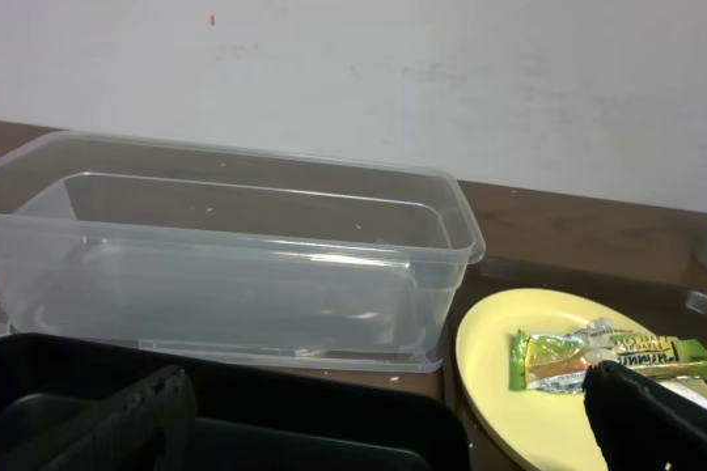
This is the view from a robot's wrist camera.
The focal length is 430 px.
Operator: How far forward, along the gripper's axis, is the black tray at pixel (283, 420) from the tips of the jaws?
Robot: That'd be 10.5 centimetres.
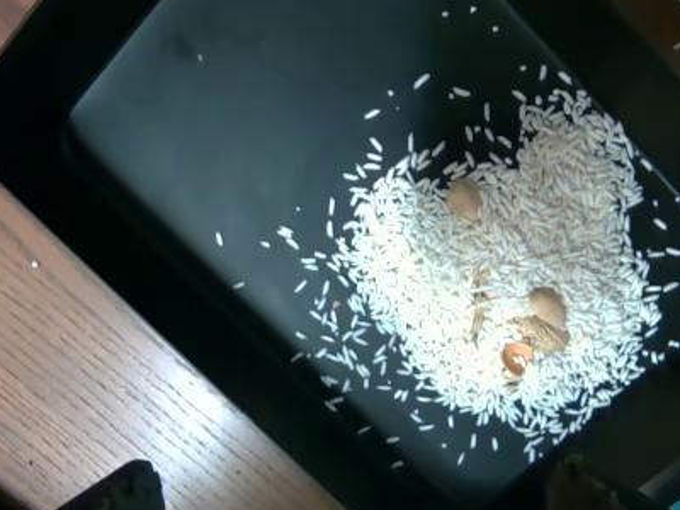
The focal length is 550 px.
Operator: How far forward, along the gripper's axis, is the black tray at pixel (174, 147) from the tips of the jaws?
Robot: That'd be 16.0 centimetres.
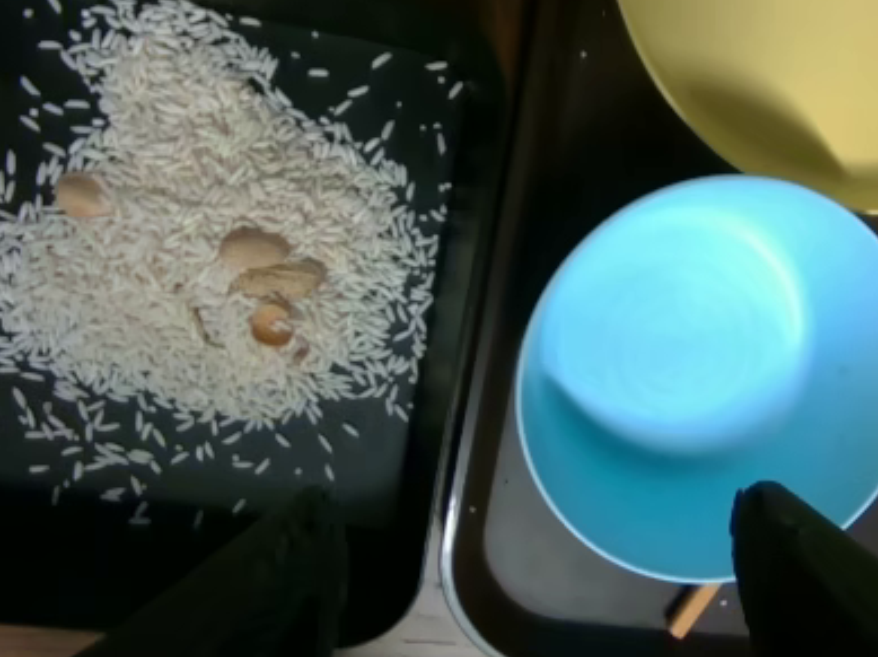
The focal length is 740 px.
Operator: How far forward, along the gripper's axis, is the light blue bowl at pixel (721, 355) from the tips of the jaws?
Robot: That'd be 13.9 centimetres.
